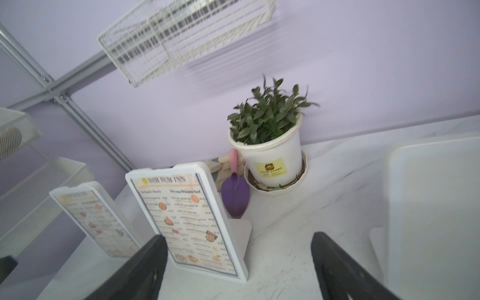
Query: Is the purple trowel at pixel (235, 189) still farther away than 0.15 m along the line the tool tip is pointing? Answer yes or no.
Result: Yes
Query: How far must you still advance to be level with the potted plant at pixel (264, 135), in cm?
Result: Around 22.8 cm forward.
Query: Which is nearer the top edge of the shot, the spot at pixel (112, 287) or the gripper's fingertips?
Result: The gripper's fingertips are nearer the top of the shot than the spot at pixel (112, 287).
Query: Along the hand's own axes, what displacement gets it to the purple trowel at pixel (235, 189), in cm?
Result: Shift 0.6 cm left, 18.5 cm down and 26.5 cm forward.
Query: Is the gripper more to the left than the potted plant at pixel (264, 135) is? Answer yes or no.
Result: Yes
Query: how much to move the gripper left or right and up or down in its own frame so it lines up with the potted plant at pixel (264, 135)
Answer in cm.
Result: The sideways and vertical offset from the gripper's axis to the potted plant at pixel (264, 135) is 4.8 cm right and 3.6 cm down.
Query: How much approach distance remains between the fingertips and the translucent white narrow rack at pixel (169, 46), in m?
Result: Approx. 0.393 m.
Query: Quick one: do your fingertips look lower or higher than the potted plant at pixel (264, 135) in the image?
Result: The fingertips are lower in the image.
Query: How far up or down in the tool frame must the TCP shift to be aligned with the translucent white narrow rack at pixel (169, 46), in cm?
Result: Go 10.8 cm up.
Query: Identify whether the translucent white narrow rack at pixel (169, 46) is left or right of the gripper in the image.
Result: Easy: left.
